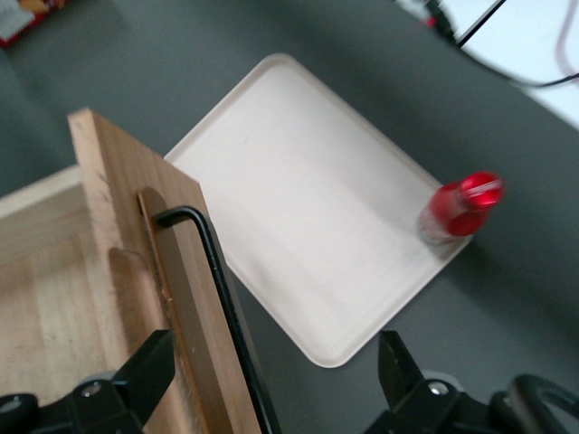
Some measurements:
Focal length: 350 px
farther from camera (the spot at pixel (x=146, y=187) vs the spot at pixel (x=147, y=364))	the spot at pixel (x=146, y=187)
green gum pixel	not visible
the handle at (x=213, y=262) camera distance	19.0 cm
